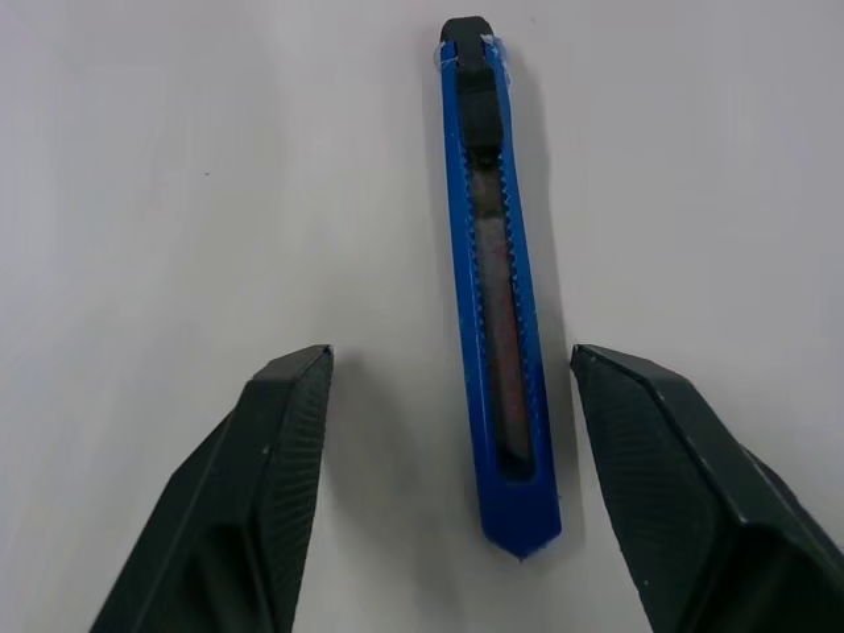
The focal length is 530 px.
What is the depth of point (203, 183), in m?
0.12
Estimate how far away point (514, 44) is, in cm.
11.7
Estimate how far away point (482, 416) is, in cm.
9.7
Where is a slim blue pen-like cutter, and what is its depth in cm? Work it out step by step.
Position in the image: (499, 335)
Edges: (457, 291), (530, 283)
Apparent span = √((530 − 457)² + (291 − 283)²) = 73 px
Real span ≈ 1.4 cm
Distance = focal length × real span ÷ apparent span = 530 × 1.4 ÷ 73 = 10.2 cm
